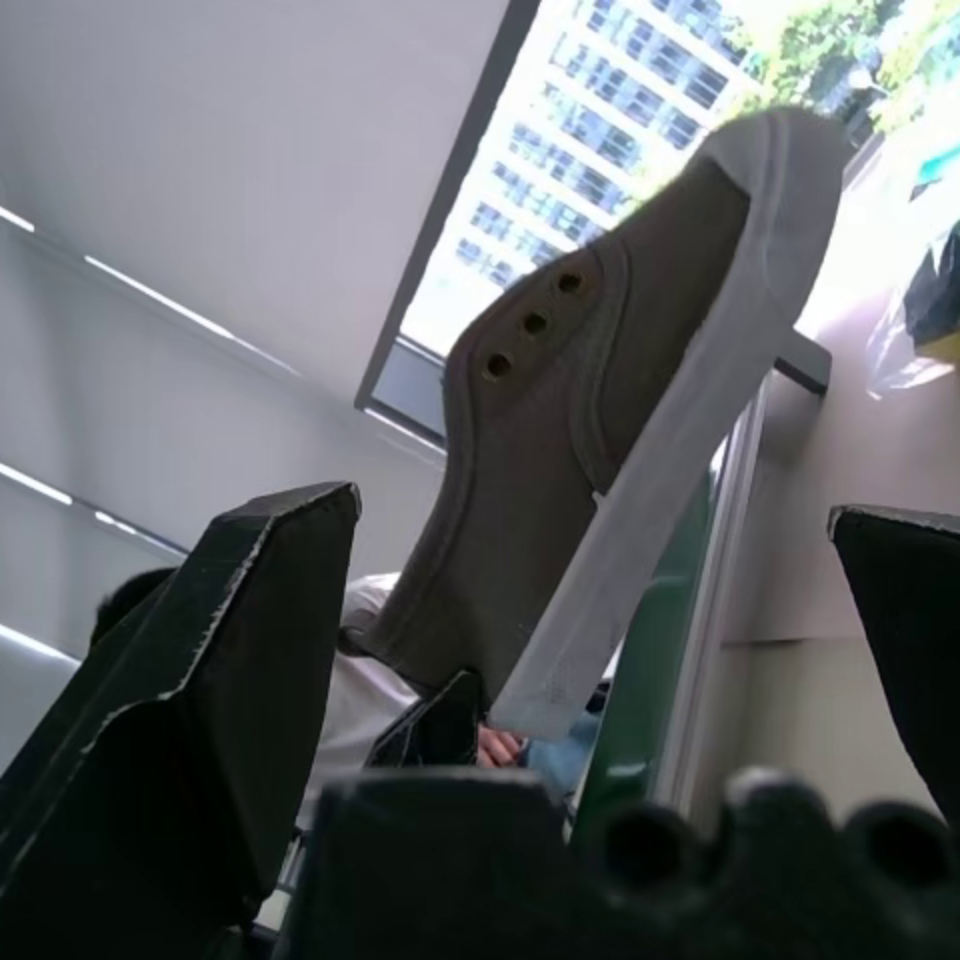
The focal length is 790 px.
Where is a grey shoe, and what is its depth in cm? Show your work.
Pixel: (597, 389)
Endpoints: (430, 687), (744, 118)
Apparent size = sqrt((744 - 430)^2 + (687 - 118)^2) = 650 px
Physical size: about 14.5 cm
Distance = focal length * physical size / apparent size = 790 * 14.5 / 650 = 17.6 cm
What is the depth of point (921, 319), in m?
0.46
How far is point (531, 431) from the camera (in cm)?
17.5
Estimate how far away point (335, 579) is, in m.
0.10
